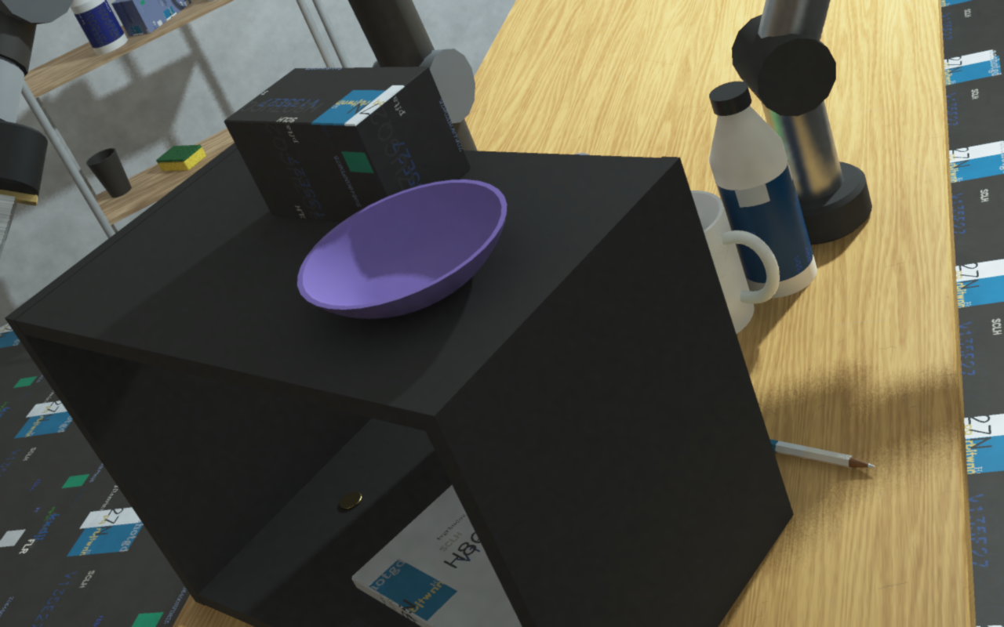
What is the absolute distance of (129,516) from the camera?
2337mm

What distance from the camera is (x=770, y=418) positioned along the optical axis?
0.949 m

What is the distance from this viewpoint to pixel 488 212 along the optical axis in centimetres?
71.3

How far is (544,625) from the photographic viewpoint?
2.231 feet

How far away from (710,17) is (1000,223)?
2.687ft

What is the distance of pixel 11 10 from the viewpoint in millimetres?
950

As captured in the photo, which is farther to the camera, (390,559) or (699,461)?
(390,559)

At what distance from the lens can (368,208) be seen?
74.7 cm

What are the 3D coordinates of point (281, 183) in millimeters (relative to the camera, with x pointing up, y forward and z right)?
(81, 823, -138)

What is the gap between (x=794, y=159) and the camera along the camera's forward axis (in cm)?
108.3

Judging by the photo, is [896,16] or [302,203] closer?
[302,203]

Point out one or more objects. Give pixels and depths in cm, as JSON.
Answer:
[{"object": "bottle", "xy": [758, 190], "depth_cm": 101.3}, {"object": "coin", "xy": [351, 501], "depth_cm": 102.0}]

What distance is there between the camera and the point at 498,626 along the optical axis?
0.842 meters

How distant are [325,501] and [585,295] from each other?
1.419ft

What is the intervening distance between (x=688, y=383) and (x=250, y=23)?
2.642m

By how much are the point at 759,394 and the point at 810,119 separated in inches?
9.46

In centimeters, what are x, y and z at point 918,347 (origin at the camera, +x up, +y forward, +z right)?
(-2.5, 95.6, 30.2)
